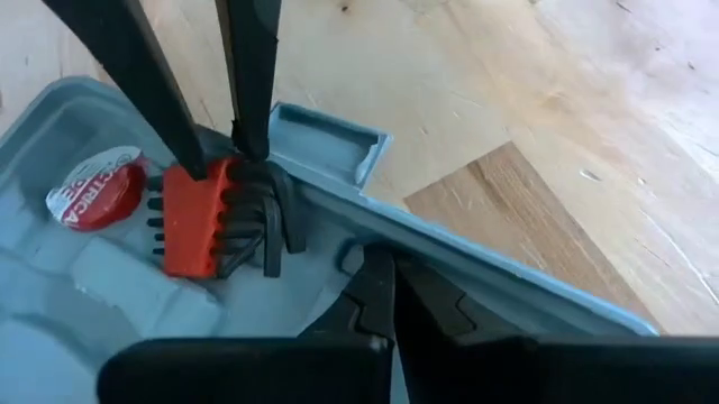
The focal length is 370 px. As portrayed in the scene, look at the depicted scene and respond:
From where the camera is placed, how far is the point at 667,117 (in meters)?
0.12

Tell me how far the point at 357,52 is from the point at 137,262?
0.12m

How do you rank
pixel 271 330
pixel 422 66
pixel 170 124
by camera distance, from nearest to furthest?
pixel 170 124 < pixel 271 330 < pixel 422 66

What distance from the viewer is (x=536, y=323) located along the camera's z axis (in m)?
0.10

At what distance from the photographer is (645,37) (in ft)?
0.45

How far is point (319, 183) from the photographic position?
4.38 inches

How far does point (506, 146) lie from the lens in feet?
0.42

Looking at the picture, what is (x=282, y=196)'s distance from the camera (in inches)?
4.46

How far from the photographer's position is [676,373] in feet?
0.12

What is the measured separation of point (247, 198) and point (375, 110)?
0.200 feet

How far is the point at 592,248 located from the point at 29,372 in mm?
187

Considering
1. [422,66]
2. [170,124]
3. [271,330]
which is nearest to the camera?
[170,124]

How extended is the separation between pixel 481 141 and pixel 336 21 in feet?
0.28

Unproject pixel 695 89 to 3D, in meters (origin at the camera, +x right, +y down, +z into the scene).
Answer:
(0.118, -0.040, 0.127)

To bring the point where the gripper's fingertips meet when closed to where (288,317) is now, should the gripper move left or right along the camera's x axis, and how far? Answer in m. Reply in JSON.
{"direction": "left", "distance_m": 0.034}

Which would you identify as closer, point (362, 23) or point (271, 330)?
point (271, 330)

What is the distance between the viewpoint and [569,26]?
0.14 m

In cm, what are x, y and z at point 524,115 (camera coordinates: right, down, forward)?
(6.0, -3.2, 13.3)

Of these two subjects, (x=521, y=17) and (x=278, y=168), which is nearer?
(x=278, y=168)

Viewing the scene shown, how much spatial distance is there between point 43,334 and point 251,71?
0.385 feet

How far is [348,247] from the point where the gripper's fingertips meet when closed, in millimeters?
17

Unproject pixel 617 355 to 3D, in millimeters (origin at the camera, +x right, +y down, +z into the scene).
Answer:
(25, 15, 35)

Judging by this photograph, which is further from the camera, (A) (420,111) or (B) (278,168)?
(A) (420,111)

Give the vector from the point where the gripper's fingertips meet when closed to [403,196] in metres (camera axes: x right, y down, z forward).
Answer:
(0.005, -0.020, 0.019)

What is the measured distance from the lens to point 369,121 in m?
0.14

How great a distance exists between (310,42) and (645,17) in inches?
5.30

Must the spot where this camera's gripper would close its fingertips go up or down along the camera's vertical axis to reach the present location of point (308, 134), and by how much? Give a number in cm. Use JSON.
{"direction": "up", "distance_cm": 4.1}
